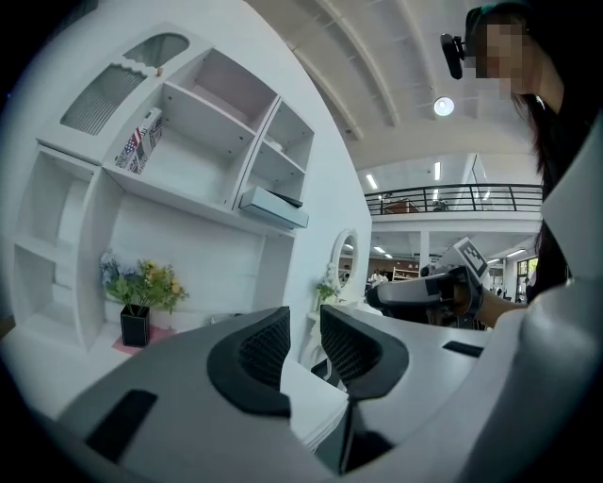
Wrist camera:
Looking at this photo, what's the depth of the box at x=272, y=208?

About 43.7cm.

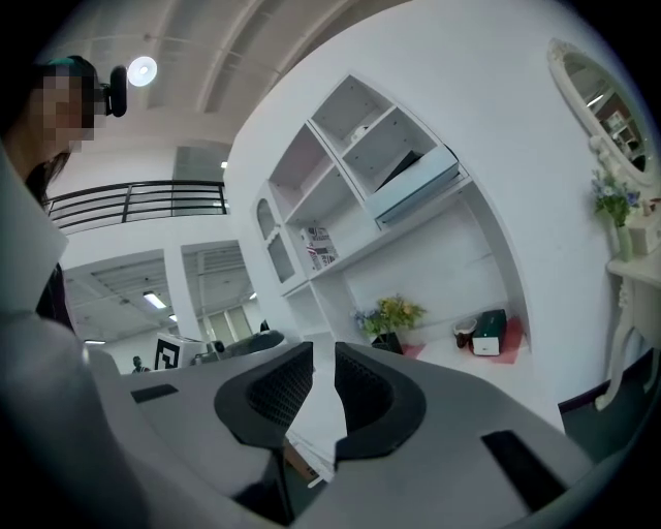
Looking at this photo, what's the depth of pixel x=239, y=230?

About 196.7cm.

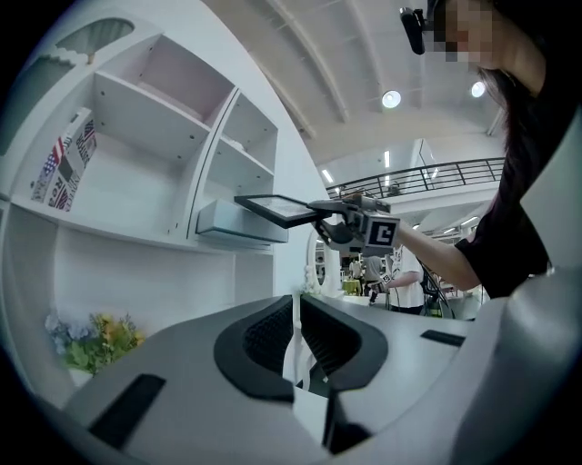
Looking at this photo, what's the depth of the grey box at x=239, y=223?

About 28.3cm.

